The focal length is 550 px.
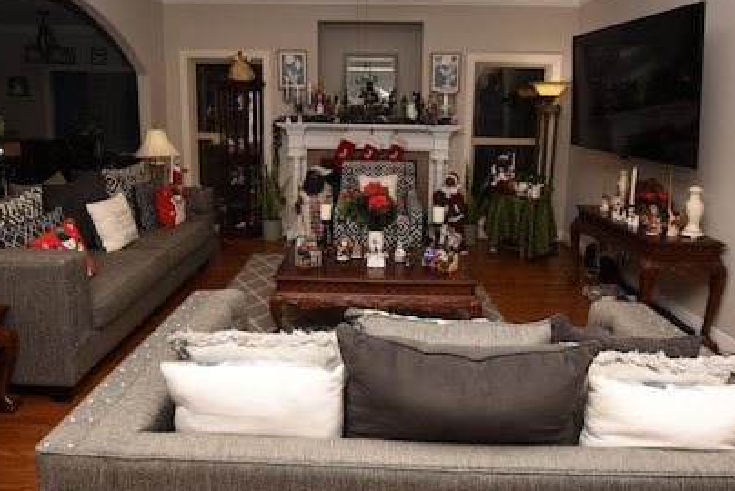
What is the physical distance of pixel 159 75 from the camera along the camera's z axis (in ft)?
18.7

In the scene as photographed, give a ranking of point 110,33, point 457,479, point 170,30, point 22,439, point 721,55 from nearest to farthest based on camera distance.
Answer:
point 457,479, point 22,439, point 721,55, point 110,33, point 170,30

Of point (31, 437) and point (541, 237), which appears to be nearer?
point (31, 437)

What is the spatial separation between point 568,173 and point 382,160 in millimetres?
2166

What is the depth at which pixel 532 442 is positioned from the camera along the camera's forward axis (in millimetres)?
1371

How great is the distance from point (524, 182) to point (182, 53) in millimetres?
3893

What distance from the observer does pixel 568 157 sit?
6.11 m

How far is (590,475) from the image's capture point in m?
1.26

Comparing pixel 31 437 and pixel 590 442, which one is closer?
pixel 590 442

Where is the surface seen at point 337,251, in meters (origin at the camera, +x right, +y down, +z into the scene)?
(-0.20, 0.03, 3.63)

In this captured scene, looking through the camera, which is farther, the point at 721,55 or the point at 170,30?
the point at 170,30

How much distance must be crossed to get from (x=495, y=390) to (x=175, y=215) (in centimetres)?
364

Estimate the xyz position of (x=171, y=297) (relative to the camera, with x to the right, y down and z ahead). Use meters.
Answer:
(-1.51, 0.39, 4.25)

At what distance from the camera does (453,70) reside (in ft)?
19.3

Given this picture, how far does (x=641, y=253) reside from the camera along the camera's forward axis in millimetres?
3473

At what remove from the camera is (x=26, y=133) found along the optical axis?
7312 mm

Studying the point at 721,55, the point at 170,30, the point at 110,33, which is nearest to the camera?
the point at 721,55

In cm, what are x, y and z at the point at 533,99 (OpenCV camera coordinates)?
(182, -162, 599)

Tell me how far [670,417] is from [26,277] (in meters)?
2.63

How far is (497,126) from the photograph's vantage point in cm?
612

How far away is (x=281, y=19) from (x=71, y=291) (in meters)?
4.18

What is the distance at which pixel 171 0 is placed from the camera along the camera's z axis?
5.67m

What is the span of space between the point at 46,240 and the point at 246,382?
2254mm
